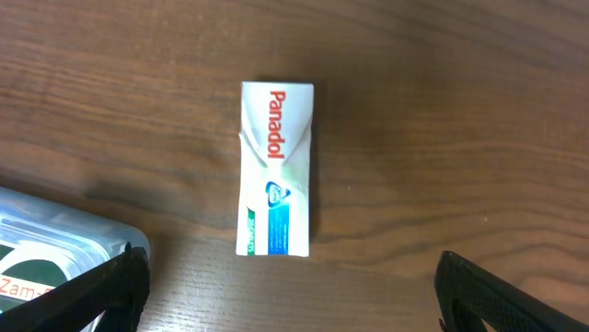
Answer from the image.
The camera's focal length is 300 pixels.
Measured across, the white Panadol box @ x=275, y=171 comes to 1.8 inches.
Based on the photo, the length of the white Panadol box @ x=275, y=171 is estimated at 4.6 inches.
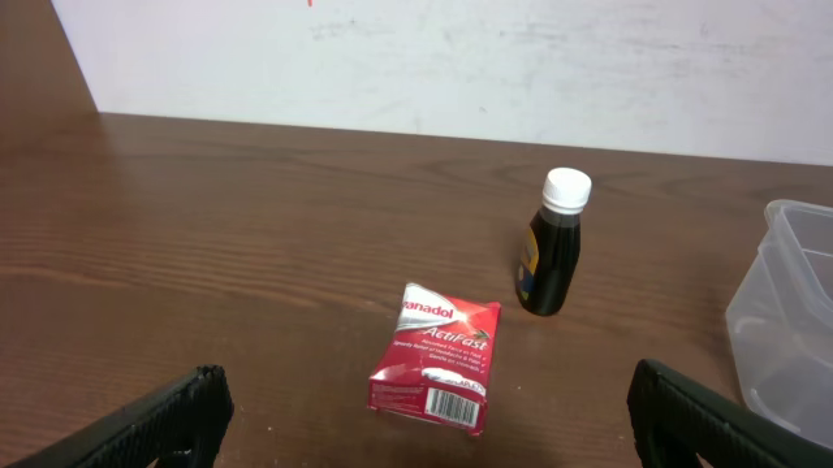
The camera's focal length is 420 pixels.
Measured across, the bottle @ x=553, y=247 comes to 1.5 inches.
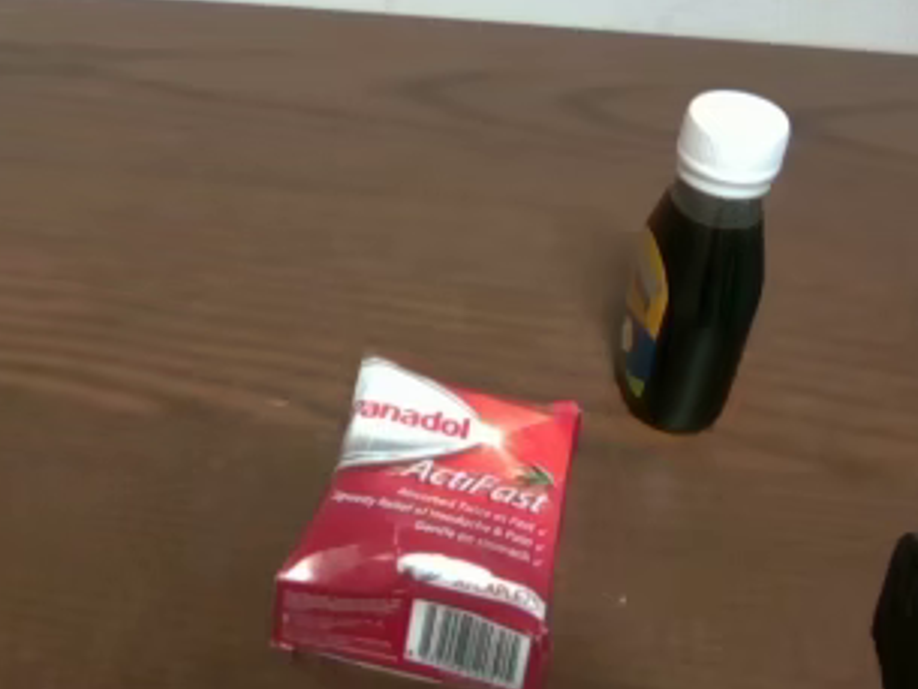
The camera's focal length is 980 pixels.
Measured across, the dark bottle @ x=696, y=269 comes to 1.5 inches.
